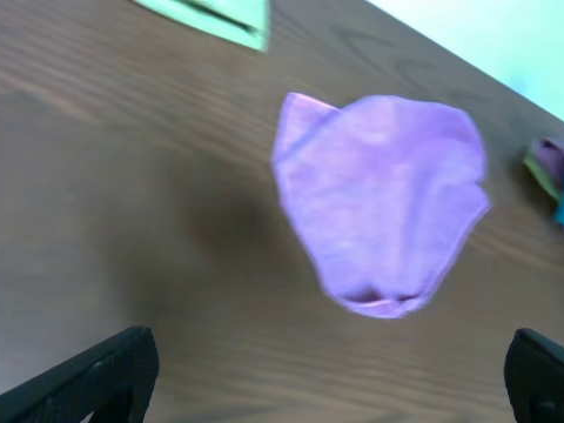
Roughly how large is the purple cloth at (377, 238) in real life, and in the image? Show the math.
Actual span ≈ 21.8 cm
Opposite edges: (375, 316), (383, 96)
Span in pixels = sqrt((383 - 375)^2 + (316 - 96)^2) = 220 px
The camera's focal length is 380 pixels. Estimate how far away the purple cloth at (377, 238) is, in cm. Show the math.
Distance = focal length * actual span / span in pixels = 380 * 21.8 / 220 = 37.7 cm
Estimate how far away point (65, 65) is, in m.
0.29
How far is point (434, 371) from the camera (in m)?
0.36
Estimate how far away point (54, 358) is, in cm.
22.0
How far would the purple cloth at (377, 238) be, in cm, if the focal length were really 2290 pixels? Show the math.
Distance = focal length * actual span / span in pixels = 2290 * 21.8 / 220 = 226.9 cm
